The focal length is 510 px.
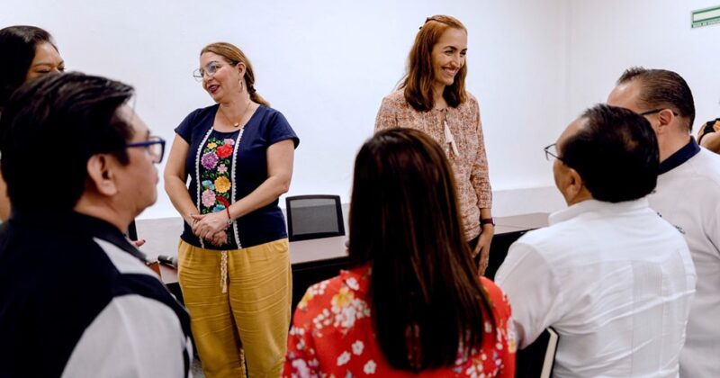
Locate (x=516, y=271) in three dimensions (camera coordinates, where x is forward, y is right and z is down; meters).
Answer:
(1.08, 0.33, 0.17)

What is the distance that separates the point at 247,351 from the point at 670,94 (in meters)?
1.65

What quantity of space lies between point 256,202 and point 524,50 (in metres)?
4.41

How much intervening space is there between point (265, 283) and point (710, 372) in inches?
55.3

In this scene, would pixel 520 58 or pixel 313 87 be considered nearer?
pixel 313 87

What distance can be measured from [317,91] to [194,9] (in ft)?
3.72

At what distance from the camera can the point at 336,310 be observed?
88 centimetres

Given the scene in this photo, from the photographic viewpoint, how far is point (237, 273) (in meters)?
1.88

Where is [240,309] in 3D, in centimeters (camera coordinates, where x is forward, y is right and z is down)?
(188, -44, 44)

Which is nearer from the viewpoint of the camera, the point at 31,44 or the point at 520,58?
the point at 31,44

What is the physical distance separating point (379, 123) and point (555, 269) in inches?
44.5

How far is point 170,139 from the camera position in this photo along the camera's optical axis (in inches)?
151

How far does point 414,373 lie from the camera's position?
2.89 ft

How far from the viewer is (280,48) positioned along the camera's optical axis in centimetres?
417

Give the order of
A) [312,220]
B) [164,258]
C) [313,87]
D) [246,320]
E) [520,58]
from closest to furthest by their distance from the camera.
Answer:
[246,320] < [164,258] < [312,220] < [313,87] < [520,58]

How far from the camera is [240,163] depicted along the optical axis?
1.92 metres

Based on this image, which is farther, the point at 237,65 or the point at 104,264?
the point at 237,65

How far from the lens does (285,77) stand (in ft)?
13.8

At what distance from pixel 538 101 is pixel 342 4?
248 centimetres

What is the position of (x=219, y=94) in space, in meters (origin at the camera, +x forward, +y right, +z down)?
(1.98, -0.54, -0.36)

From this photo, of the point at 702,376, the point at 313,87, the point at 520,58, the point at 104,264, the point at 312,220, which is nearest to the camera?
the point at 104,264

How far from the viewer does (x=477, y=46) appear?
16.9 ft

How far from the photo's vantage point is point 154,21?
12.1ft
